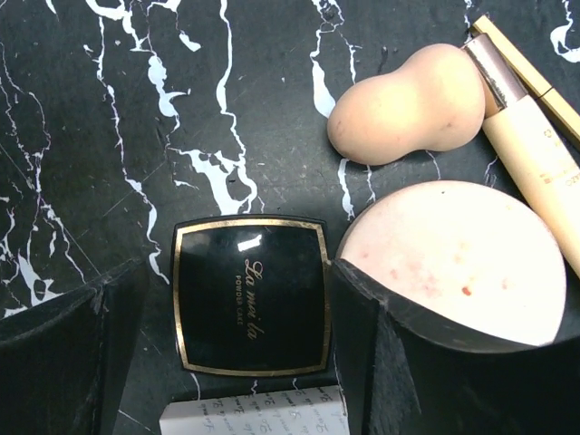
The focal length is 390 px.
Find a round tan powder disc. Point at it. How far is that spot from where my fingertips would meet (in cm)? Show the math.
Where the fingertips would meet: at (234, 268), depth ≈ 14.9 cm
Round tan powder disc: at (454, 258), depth ≈ 15.2 cm
Ahead = object depth - fingertip depth = 15.2 - 14.9 = 0.3 cm
Right of the fingertips ≈ 8.5 cm
Down from the fingertips ≈ -0.3 cm
Straight-line distance = sqrt(ahead^2 + right^2 + down^2) = sqrt(0.3^2 + 8.5^2 + (-0.3)^2) = 8.5 cm
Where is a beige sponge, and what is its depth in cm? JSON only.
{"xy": [406, 104], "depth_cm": 13.6}
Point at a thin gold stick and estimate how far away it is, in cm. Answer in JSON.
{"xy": [564, 114], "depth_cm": 15.3}
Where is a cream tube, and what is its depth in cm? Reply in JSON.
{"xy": [550, 189], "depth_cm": 14.6}
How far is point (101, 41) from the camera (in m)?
0.178
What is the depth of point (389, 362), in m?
0.084
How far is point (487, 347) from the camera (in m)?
0.065
